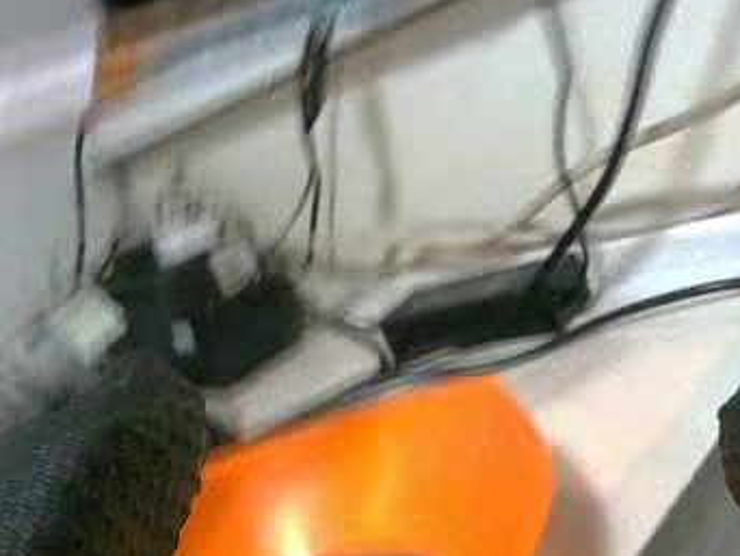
Input: Kindly provide the distance between point <600, 120> and point <358, 312>. Answer in m.
Output: Approximately 0.260 meters.
Input: point <126, 275> or point <600, 120> nearer to camera
Output: Point <600, 120>.
Input: Measure how far point <115, 243> and point <496, 336> are from each other. Answer in m.
Output: Approximately 0.384 meters.
Input: Checking: how far is point <496, 336> from my camera right now? Answer in m.
Output: Approximately 0.521 meters.
